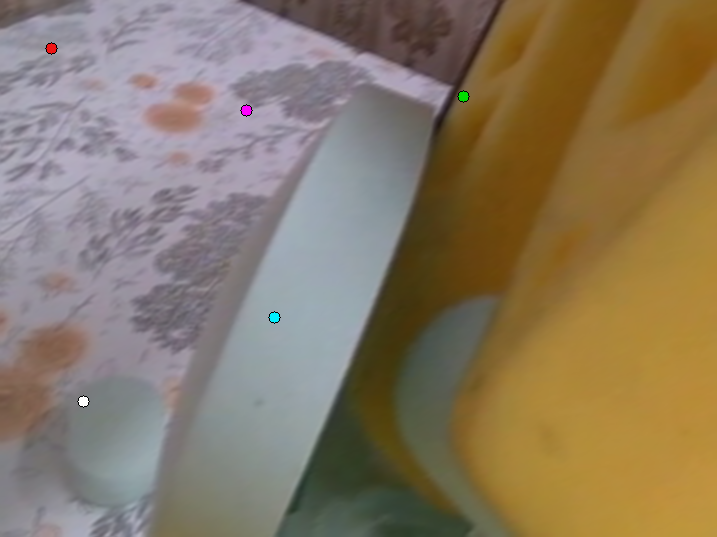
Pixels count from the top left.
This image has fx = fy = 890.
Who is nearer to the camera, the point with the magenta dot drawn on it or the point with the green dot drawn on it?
The nearer one is the point with the green dot drawn on it.
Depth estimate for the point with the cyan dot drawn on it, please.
The point with the cyan dot drawn on it sits about 0.058 metres away.
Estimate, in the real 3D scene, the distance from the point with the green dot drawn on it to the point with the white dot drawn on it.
roughly 0.363 metres
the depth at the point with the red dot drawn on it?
Its depth is about 0.702 metres.
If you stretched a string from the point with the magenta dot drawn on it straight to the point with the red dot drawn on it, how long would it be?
It comes to 0.158 metres.
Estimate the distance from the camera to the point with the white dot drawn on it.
It's 0.422 metres away.
